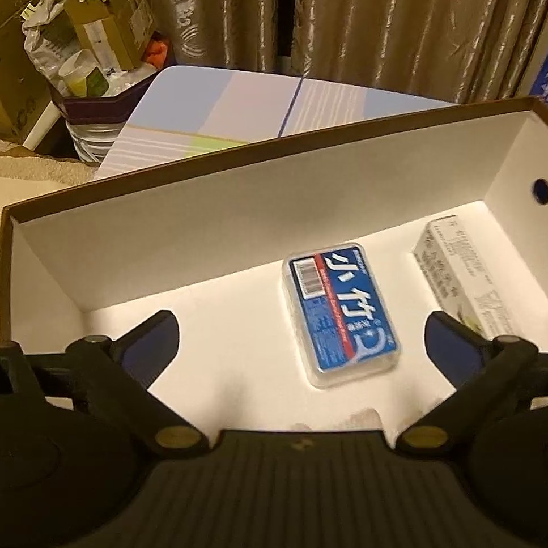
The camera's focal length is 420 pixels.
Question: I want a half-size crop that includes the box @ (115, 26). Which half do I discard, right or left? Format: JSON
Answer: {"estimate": "right"}

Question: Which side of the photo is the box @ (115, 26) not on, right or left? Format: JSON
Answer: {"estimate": "right"}

